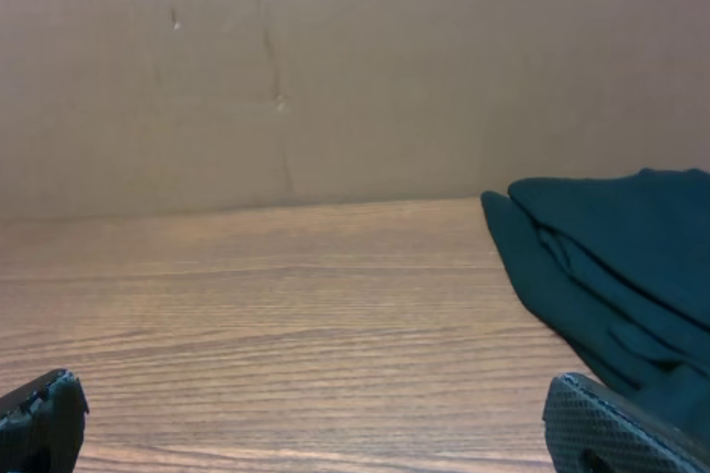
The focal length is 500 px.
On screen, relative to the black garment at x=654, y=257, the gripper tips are lower.
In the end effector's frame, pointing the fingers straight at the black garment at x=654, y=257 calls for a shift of 0.287 meters to the right and 0.132 meters down.
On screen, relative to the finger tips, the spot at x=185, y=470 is lower.
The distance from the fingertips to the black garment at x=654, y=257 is 0.431 meters.
